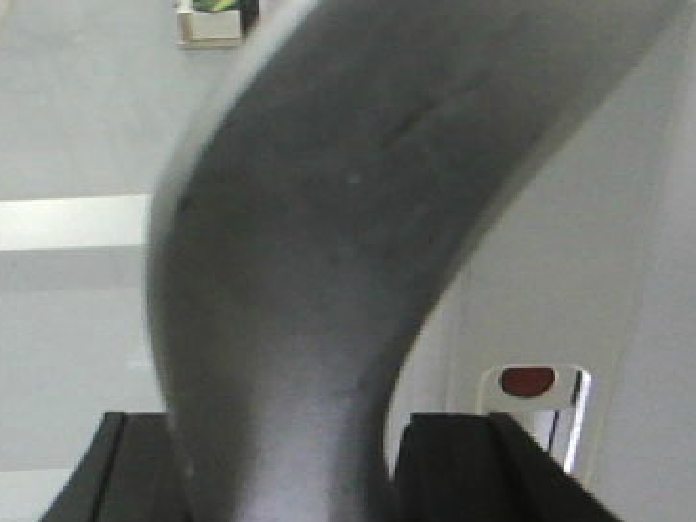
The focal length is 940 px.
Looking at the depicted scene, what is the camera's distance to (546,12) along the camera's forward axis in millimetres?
61

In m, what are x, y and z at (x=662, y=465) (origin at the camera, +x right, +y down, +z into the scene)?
(0.075, 0.049, 0.234)

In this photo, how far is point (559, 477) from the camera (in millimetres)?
91

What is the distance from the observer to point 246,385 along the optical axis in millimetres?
74

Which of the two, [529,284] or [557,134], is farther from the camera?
[529,284]

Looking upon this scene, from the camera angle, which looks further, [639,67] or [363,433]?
[639,67]

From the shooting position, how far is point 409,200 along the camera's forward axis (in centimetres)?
6.6

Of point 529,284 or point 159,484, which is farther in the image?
point 529,284

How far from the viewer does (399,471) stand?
9.4 centimetres

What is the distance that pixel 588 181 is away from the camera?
18.7 cm

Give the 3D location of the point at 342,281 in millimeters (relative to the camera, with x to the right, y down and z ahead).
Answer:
(0, 1, 69)

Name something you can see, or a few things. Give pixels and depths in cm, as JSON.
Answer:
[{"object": "handle", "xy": [346, 223], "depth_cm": 6.7}]

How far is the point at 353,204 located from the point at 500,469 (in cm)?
3.8

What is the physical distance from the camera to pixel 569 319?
20.5 centimetres

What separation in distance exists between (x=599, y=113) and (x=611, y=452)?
8.9 centimetres

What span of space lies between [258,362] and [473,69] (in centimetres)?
2.8

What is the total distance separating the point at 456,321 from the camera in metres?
0.209
